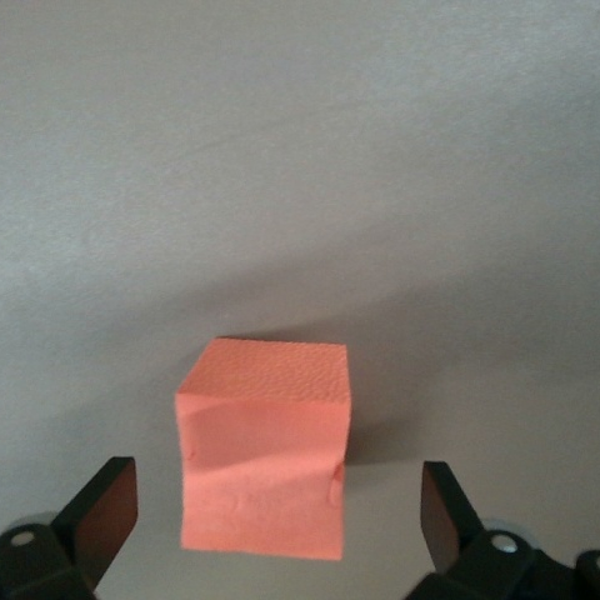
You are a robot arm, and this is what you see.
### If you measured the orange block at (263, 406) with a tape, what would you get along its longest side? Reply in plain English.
The physical length of the orange block at (263, 406) comes to roughly 7.9 cm.

